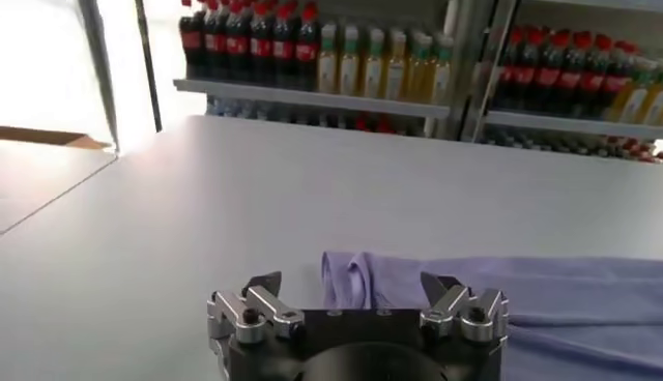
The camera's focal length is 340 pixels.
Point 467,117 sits 101 cm from the camera.
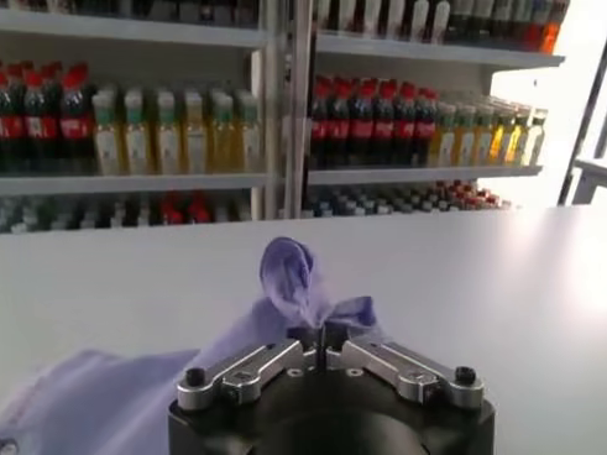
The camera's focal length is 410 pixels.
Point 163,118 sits 102 cm from the camera.
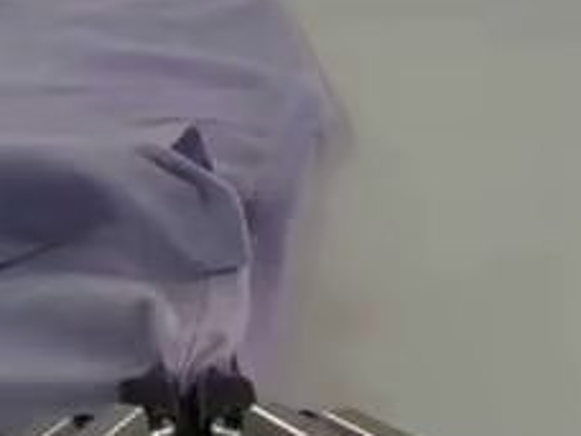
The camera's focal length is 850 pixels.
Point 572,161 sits 35 cm from the camera.
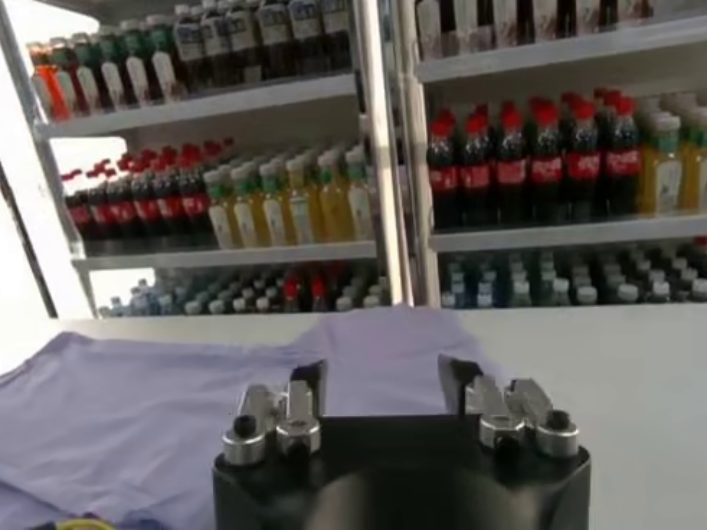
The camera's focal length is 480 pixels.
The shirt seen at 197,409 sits 43 cm from the camera.
